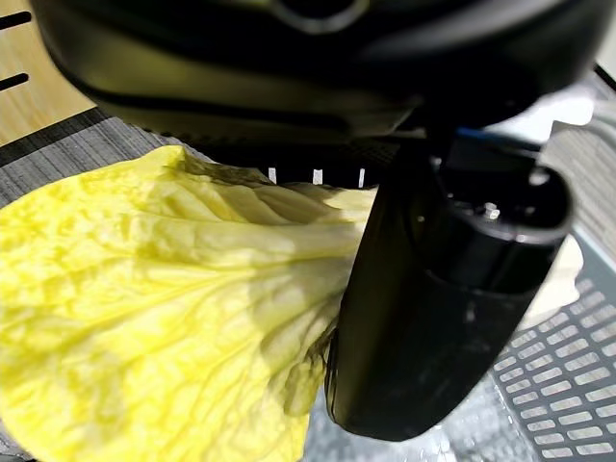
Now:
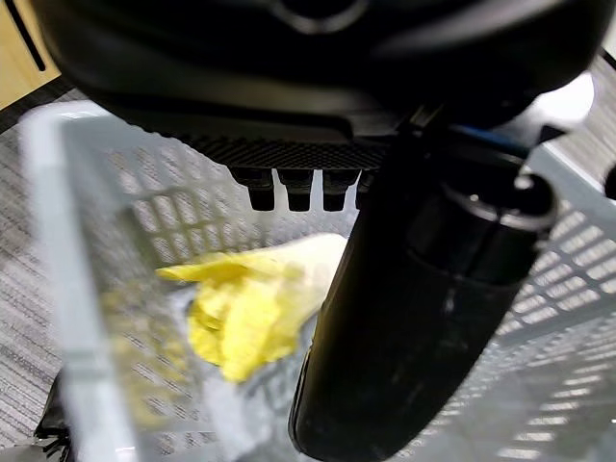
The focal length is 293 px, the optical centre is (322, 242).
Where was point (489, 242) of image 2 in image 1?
on the gripper
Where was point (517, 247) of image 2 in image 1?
on the gripper
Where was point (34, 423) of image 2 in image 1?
hidden
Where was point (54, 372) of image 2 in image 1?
hidden
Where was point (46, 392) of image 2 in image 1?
hidden
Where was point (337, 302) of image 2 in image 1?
on the gripper
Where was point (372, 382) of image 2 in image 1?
on the gripper
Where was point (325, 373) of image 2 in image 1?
on the gripper
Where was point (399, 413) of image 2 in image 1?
on the gripper
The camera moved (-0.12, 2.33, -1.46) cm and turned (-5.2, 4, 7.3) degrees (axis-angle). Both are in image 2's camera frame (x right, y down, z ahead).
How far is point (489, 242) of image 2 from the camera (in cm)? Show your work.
In image 1: it moves with the camera, so can't triangulate
Depth ~ 4.8 cm
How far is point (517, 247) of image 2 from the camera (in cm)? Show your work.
In image 1: it moves with the camera, so can't triangulate
Depth ~ 4.9 cm
